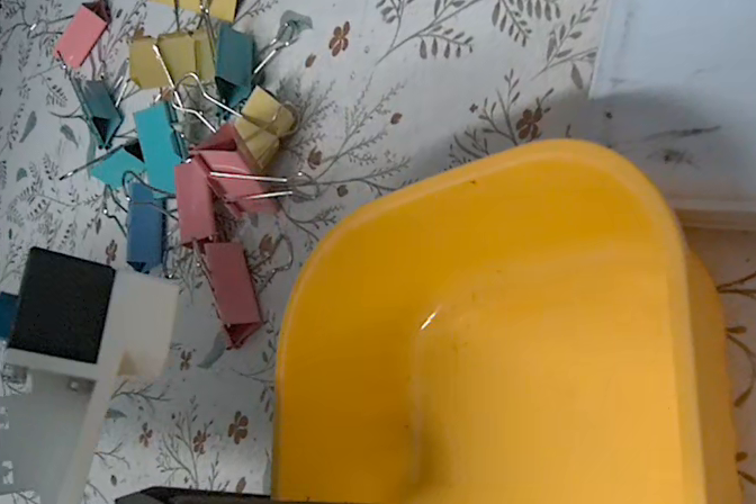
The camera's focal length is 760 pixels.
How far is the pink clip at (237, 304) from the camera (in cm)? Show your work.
True span ≈ 5.4 cm
Edges: (219, 241), (247, 339)
Apparent span = √((247 - 219)² + (339 - 241)²) = 102 px
Depth = focal length · true span / apparent span = 760 · 5.4 / 102 = 40.2 cm
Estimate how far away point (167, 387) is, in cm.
46.7
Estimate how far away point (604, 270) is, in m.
0.272
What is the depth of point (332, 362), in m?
0.295
